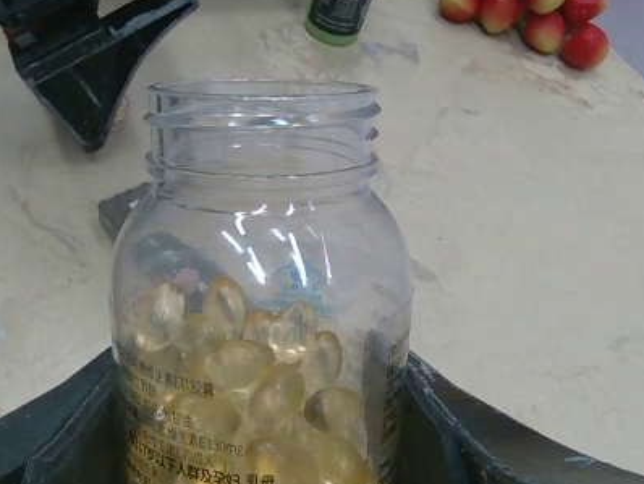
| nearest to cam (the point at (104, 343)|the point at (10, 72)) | point at (104, 343) |
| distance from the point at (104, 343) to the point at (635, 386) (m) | 0.33 |
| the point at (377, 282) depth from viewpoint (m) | 0.09 |
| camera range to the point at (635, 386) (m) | 0.41 |
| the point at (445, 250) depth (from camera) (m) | 0.44 |
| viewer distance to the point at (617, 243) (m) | 0.49 |
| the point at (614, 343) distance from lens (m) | 0.43 |
